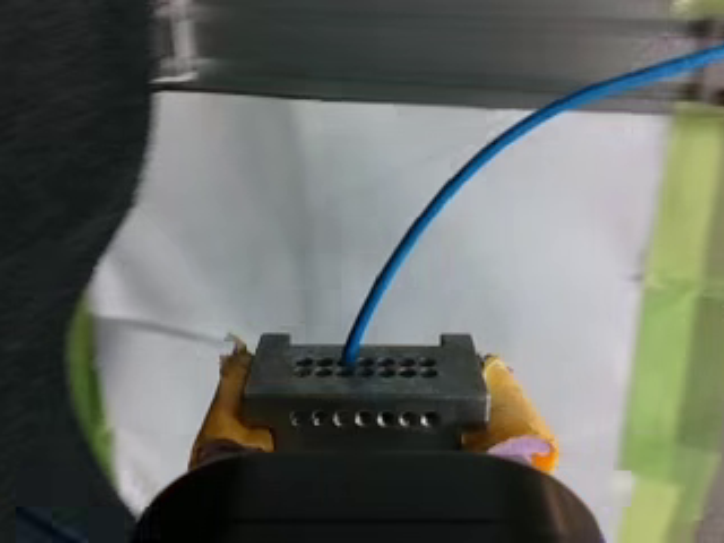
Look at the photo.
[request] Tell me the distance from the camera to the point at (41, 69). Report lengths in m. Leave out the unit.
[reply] 0.343
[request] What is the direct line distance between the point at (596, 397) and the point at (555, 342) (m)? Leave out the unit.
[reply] 0.040
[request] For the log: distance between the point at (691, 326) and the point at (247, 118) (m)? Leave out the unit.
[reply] 0.279
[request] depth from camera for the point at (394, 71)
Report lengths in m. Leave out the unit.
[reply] 0.383
